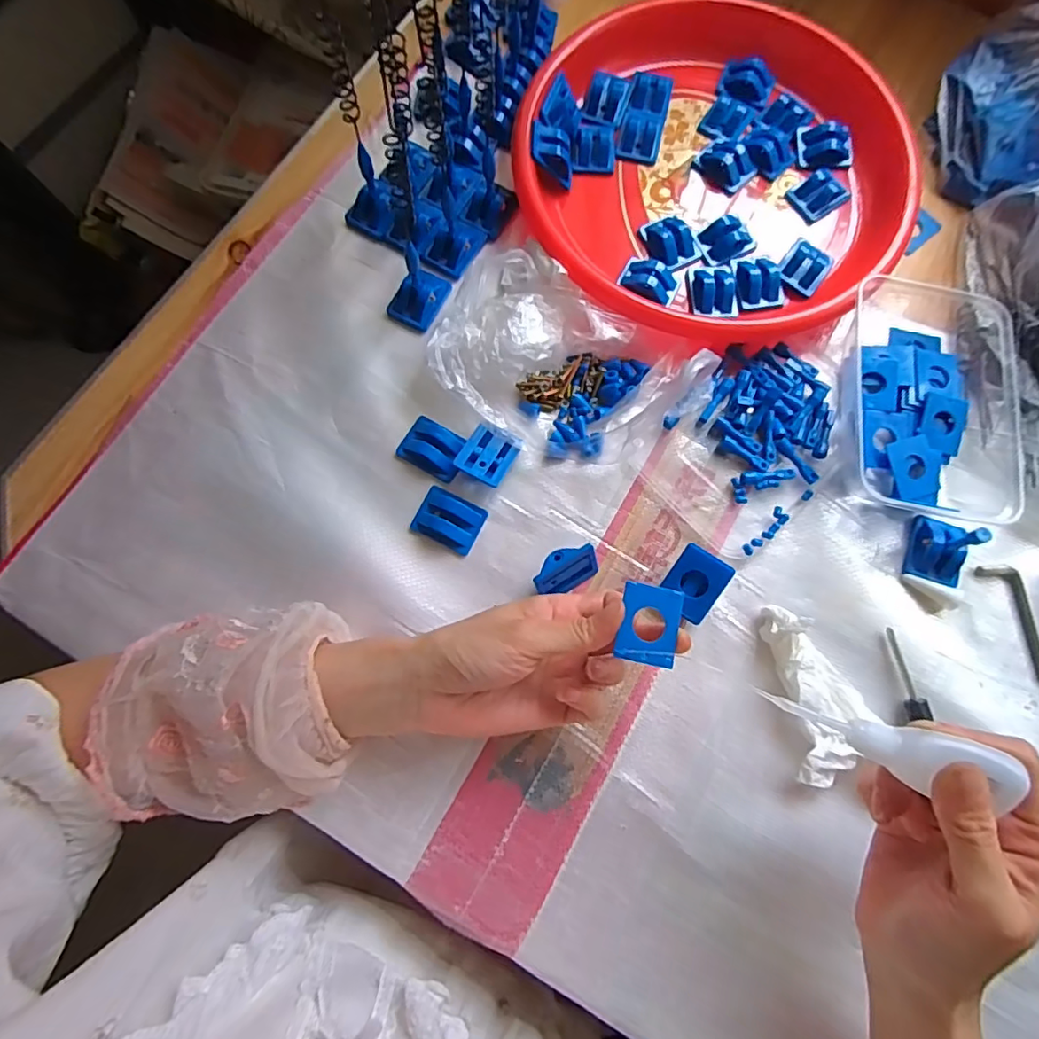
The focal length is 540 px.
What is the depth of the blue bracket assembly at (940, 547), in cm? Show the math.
Endpoints: (909, 526), (989, 541)
True size: about 5.3 cm
Size in pixels = sqrt((989 - 909)^2 + (541 - 526)^2) = 81 px
Distance from the camera = focal length * true size / size in pixels = 540 * 5.3 / 81 = 35.3 cm
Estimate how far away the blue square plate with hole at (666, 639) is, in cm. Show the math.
Endpoints: (657, 586), (642, 664)
True size: about 4.2 cm
Size in pixels = sqrt((657 - 642)^2 + (664 - 586)^2) = 79 px
Distance from the camera = focal length * true size / size in pixels = 540 * 4.2 / 79 = 28.7 cm
